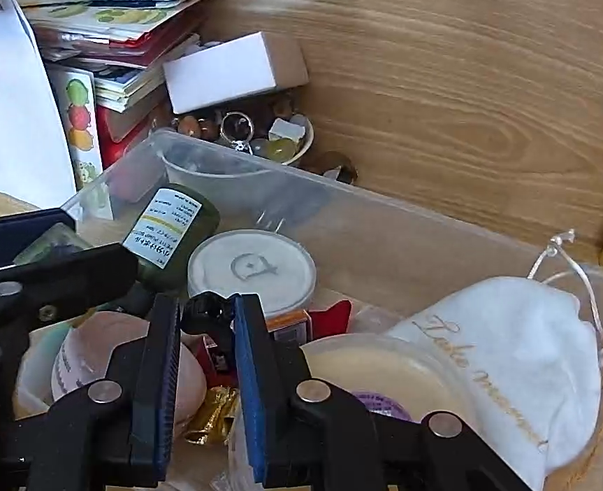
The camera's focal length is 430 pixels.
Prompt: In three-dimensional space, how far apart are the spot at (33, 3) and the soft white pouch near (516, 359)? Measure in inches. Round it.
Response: 13 in

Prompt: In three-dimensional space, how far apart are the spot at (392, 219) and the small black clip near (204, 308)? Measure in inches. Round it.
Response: 5 in

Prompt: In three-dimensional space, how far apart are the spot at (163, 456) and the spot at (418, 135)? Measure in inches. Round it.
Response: 11 in

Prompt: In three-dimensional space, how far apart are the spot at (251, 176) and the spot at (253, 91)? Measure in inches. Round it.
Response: 2 in

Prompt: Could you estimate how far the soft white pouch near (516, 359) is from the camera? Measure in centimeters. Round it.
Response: 14 cm

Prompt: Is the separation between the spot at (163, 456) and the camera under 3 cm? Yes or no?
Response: no

